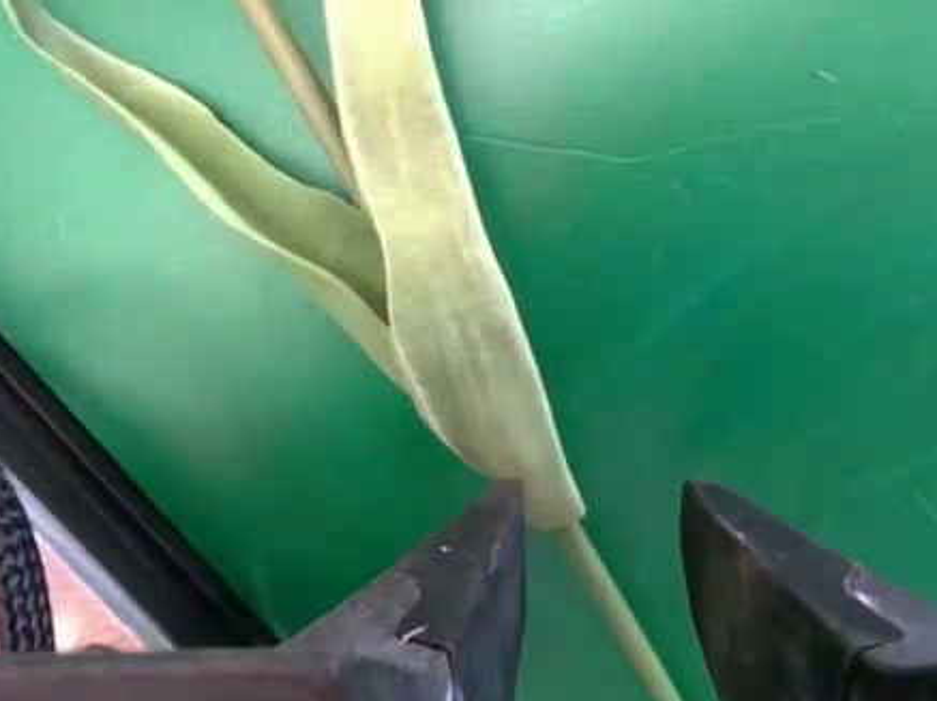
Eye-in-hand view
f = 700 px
Prompt: hey which is nearer the gripper tips, the long green leaf at pixel <296, 217> or the green stem at pixel <571, 537>?
Response: The green stem.

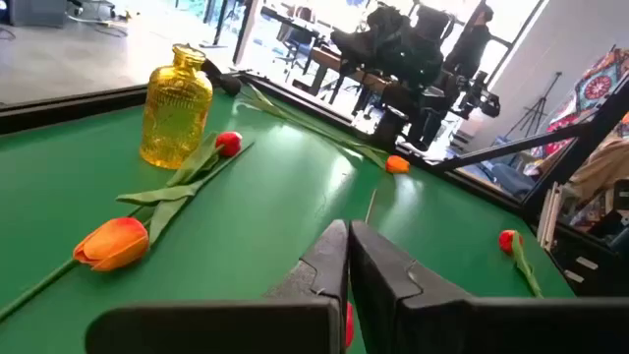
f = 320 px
Prompt: hey which is nearer the gripper tips, the green stem at pixel <62, 271> or the orange tulip at pixel <114, 245>?
Response: The orange tulip.

